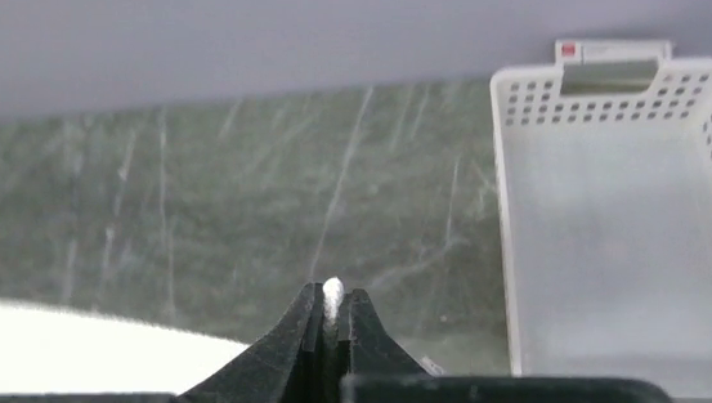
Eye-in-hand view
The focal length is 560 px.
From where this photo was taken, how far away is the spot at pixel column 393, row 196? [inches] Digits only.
21.8
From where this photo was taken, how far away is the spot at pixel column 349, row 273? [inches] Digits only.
20.4
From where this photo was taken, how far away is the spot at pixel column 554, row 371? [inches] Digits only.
17.7
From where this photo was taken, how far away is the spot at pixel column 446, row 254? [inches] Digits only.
20.3
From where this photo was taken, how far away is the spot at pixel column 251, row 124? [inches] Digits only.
24.5
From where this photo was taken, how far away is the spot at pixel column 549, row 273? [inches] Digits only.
19.3
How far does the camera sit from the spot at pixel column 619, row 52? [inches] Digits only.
22.0
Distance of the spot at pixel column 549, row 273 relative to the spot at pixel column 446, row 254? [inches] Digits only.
3.6
